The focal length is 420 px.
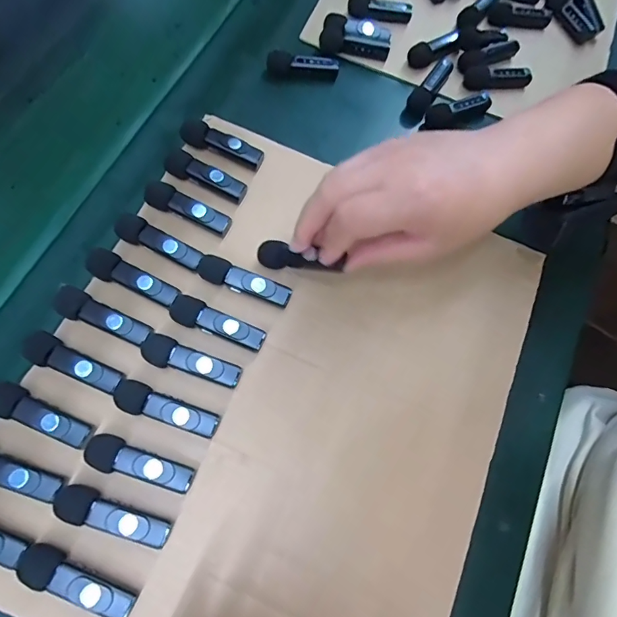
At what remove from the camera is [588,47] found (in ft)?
1.448

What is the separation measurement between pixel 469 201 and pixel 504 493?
0.207 metres

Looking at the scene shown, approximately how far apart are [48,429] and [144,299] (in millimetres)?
95

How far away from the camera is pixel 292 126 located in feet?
1.243

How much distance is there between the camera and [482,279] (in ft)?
1.048

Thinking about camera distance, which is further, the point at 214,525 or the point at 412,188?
the point at 214,525

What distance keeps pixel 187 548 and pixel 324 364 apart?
138 millimetres

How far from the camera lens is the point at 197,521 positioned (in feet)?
0.838

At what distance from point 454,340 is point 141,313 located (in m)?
0.217

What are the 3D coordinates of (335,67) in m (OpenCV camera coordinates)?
(0.024, -0.220, 0.389)

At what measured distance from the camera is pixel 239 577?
0.816 feet

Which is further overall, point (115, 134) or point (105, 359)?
point (115, 134)

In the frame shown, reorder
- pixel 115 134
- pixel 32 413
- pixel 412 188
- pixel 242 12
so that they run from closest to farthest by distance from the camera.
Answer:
pixel 412 188 < pixel 32 413 < pixel 115 134 < pixel 242 12

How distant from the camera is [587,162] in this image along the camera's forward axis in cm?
25.0

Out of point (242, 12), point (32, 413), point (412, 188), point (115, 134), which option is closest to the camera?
point (412, 188)

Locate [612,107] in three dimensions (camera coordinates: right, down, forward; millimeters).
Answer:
(173, -115, 242)

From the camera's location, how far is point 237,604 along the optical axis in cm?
24.3

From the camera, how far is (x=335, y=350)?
0.971 feet

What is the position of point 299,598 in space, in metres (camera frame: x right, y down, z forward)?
(-0.005, 0.169, 0.248)

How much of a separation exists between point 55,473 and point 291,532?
143mm

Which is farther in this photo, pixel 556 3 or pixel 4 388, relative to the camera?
pixel 556 3

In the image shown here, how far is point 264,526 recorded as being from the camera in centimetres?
25.9

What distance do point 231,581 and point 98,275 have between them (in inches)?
8.20
